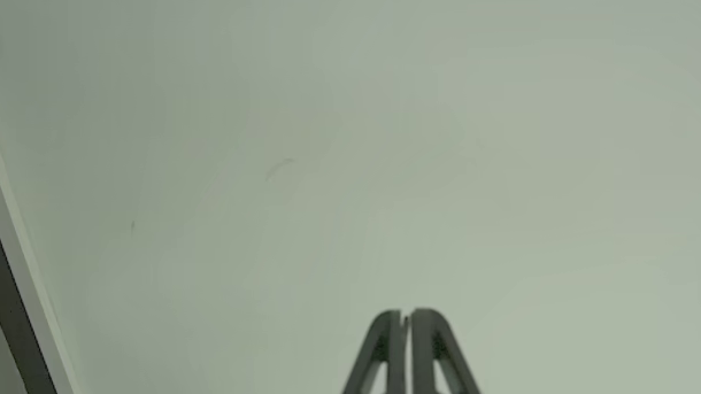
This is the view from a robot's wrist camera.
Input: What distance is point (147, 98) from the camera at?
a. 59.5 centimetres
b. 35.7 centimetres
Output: a. 59.5 centimetres
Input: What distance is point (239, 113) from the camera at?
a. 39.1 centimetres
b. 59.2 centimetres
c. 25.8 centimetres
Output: b. 59.2 centimetres
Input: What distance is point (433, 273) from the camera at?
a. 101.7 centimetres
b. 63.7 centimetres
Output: b. 63.7 centimetres
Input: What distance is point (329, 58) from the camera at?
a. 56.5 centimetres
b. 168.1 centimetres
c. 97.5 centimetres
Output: a. 56.5 centimetres
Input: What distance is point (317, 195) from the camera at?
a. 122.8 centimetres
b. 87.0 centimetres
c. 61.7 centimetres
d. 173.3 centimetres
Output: c. 61.7 centimetres
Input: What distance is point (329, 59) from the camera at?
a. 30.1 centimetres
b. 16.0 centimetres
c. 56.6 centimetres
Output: c. 56.6 centimetres
